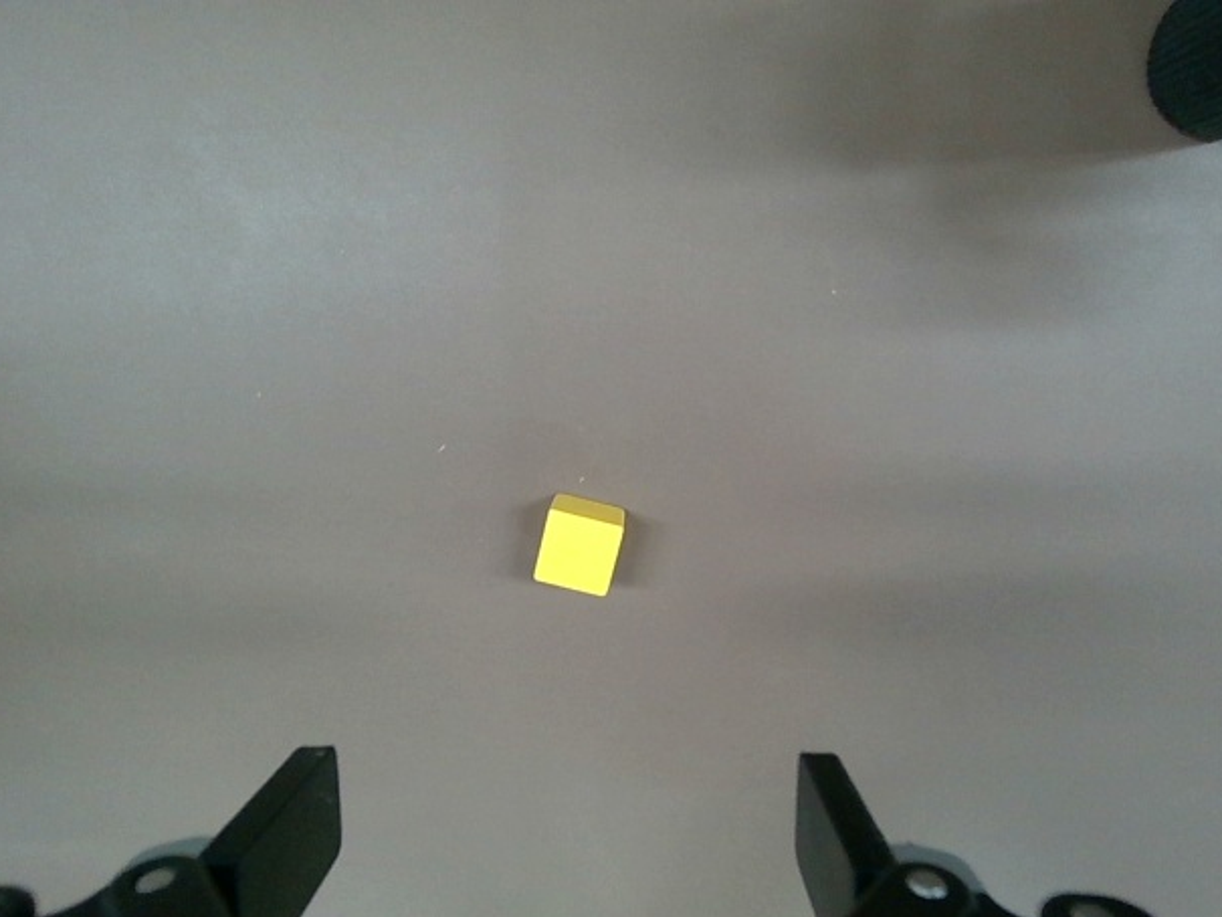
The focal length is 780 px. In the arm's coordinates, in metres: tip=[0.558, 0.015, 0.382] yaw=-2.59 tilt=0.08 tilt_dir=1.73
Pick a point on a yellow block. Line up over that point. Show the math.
Yellow block: pixel (582, 544)
Going straight down, the gripper lands at: (622, 469)
Error right in the picture ≈ -0.025 m
Error up in the picture ≈ -0.042 m
Picture right, in the arm's axes = (cos(yaw), sin(yaw)) = (cos(-2.59), sin(-2.59)) = (-0.852, -0.524)
Picture up, in the arm's axes = (-sin(yaw), cos(yaw)) = (0.524, -0.852)
Move = error right * picture right + error up * picture up = -0.025 * (-0.852, -0.524) + (-0.042) * (0.524, -0.852) = (-0.001, 0.049) m
Goal = tip + move = (0.558, 0.015) + (-0.001, 0.049) = (0.557, 0.064) m
Length of the move = sqrt((-0.001)^2 + 0.049^2) = 0.049 m
Lined up before the move (within 0.02 m)? 0.049 >= 0.02, so no
